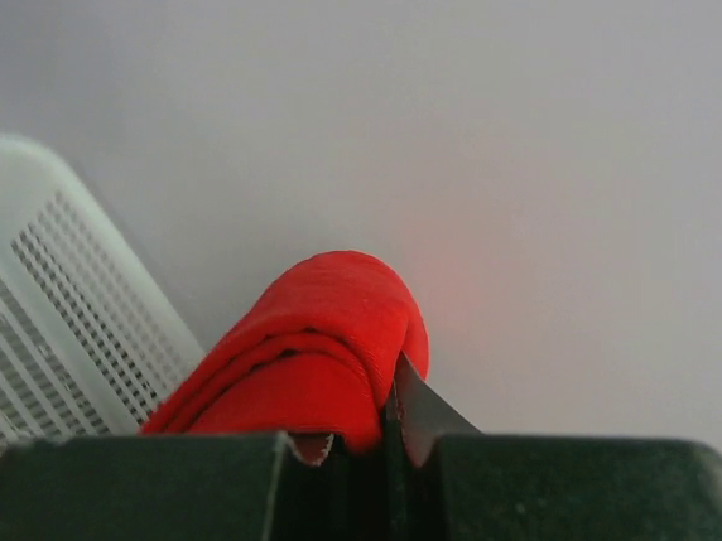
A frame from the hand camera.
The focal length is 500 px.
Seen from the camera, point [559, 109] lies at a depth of 282 mm.
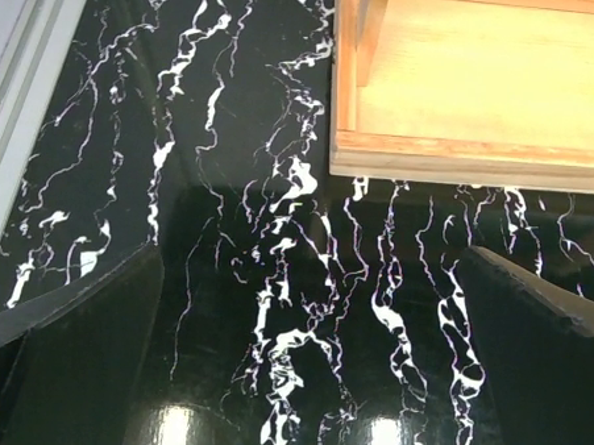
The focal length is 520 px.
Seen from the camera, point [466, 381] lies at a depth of 400 mm.
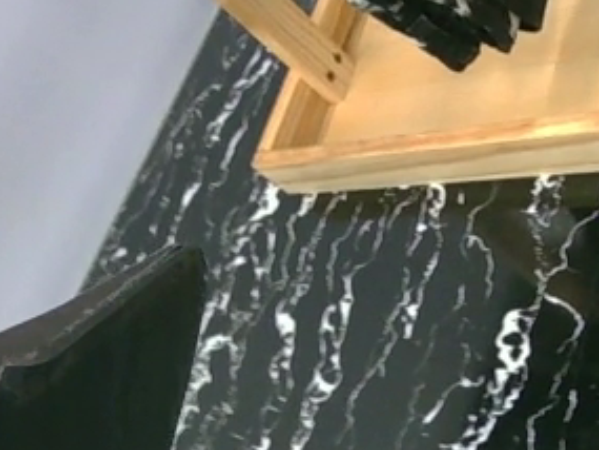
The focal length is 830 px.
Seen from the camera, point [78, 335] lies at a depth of 107 mm.
